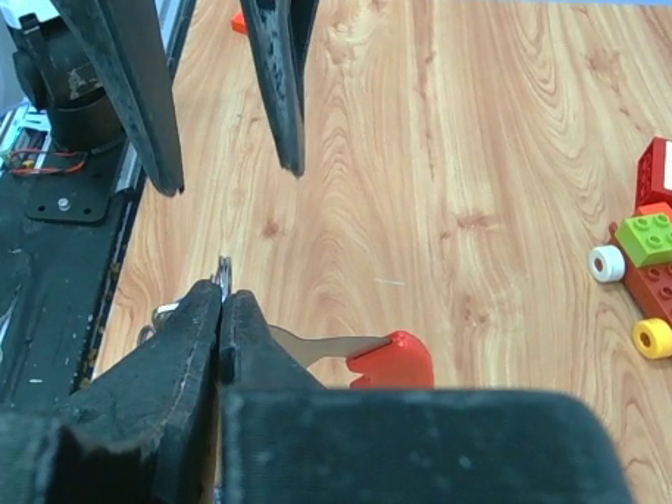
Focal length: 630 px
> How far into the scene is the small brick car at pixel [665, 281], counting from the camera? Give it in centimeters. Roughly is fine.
49 centimeters
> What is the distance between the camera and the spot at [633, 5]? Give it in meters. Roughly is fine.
0.74 meters
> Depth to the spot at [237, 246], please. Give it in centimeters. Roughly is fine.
51 centimeters
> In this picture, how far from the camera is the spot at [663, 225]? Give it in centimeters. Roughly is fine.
49 centimeters
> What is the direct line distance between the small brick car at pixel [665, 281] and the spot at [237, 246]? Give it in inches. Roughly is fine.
12 inches
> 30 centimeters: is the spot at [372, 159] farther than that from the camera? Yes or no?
yes
